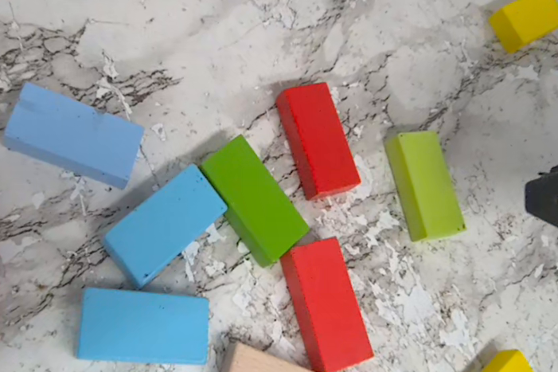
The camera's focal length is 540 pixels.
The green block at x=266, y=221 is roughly 32 mm across.
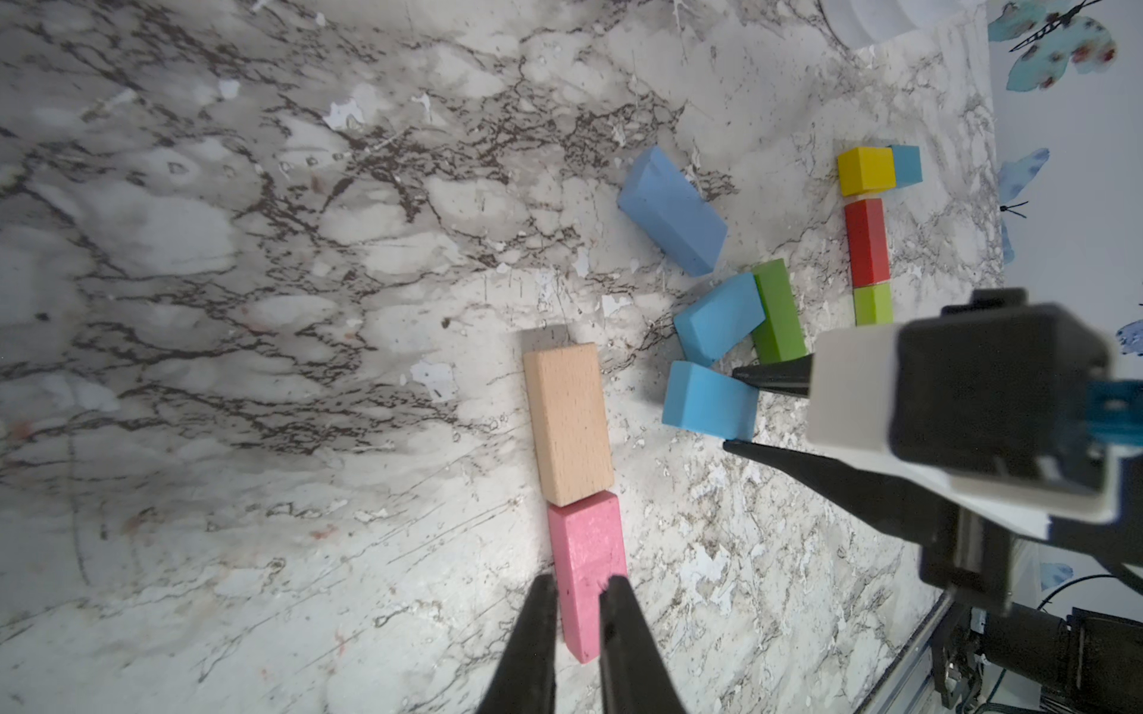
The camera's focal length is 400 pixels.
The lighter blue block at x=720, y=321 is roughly 32 mm across.
